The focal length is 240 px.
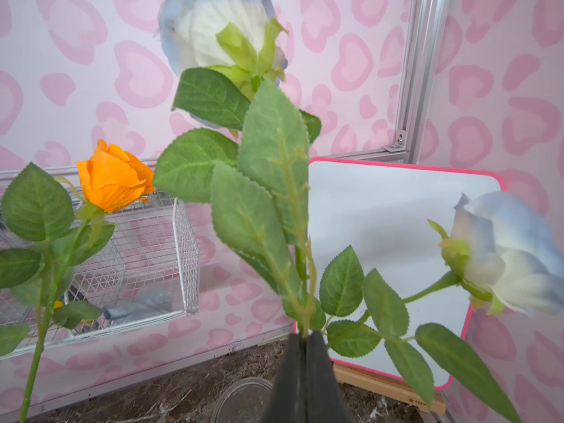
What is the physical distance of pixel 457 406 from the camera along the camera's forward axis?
1.420ft

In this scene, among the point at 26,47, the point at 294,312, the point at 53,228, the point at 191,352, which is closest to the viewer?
the point at 294,312

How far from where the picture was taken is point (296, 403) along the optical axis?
6.5 cm

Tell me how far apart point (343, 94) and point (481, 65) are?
7.38 inches

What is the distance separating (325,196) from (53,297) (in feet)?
1.086

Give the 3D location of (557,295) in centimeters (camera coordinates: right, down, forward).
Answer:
(14.3, 4.0, 11.2)

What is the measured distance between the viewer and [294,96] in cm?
37.5

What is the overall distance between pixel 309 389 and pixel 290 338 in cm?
2.2

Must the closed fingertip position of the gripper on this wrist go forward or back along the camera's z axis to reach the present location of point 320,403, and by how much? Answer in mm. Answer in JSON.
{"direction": "back", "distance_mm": 34}

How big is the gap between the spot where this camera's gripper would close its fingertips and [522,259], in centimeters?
12.4

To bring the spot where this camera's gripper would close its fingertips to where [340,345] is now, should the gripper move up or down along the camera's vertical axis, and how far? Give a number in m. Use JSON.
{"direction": "down", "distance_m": 0.067}

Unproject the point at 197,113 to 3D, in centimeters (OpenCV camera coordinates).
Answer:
(-3.9, -4.3, 11.3)

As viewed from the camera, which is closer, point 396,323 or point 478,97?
point 396,323

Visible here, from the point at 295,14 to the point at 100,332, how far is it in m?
0.436

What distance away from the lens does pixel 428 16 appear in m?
0.335

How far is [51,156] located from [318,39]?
40.4cm

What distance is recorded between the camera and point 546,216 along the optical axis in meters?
0.257

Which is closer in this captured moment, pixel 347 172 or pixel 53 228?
pixel 53 228

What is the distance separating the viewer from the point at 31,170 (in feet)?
0.704

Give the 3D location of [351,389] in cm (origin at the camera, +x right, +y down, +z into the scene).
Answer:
(13.7, 32.1, 44.8)

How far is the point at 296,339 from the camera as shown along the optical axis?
0.088 metres

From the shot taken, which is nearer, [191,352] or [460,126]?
[460,126]

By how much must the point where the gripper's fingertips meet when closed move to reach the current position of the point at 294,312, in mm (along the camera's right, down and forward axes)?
(-2, -12, 4)

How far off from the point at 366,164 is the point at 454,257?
0.215 m

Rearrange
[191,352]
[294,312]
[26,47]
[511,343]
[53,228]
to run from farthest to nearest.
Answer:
[191,352] > [511,343] > [26,47] > [53,228] > [294,312]

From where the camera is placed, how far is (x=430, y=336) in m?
0.147

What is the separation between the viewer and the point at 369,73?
1.247 feet
